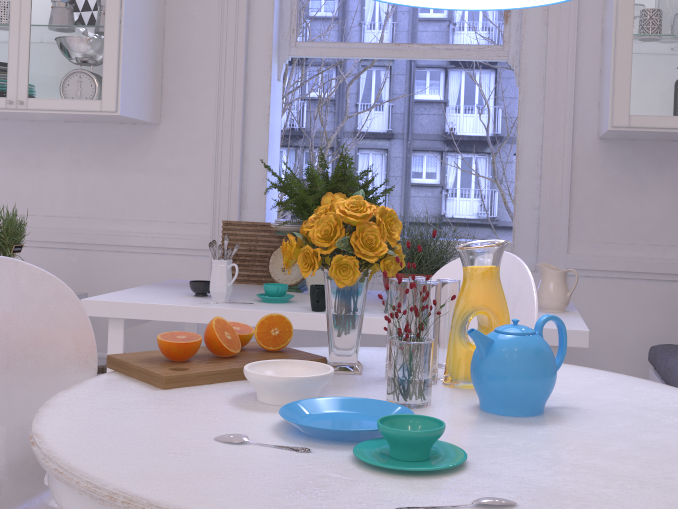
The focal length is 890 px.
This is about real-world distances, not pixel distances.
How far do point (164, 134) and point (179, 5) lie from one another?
542mm

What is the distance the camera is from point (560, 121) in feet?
11.2

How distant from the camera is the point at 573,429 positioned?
133 cm

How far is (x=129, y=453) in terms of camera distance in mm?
1146

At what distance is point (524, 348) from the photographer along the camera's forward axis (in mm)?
1382

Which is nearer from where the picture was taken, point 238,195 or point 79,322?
point 79,322

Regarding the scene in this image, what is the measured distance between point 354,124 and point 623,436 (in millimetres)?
5813

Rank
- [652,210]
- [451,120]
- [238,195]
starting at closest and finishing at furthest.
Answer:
[652,210] → [238,195] → [451,120]

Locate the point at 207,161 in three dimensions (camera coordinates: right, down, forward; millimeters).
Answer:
(-546, -388, 3711)

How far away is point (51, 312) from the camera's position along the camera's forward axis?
160cm

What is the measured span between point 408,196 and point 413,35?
129 inches

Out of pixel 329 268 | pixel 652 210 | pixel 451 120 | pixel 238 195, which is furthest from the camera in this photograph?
pixel 451 120

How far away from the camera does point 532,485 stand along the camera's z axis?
1060 mm

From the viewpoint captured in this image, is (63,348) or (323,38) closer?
(63,348)

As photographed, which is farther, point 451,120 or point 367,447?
point 451,120

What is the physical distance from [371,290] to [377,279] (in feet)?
0.91

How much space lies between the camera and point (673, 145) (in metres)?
3.34

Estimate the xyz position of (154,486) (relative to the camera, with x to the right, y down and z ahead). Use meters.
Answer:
(-0.21, 0.26, 1.02)

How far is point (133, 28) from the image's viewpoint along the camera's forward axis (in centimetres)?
343

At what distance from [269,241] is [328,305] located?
1708mm

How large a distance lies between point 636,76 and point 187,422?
2254mm

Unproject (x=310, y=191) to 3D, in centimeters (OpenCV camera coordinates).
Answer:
(-10, -22, 304)

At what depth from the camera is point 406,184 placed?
22.6 ft
